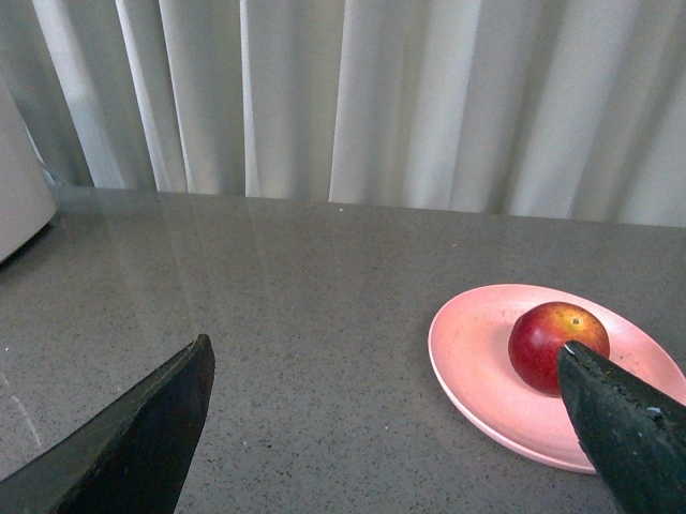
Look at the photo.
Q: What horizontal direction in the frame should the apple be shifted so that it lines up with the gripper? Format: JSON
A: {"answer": "left"}
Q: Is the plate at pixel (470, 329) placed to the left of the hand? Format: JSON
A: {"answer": false}
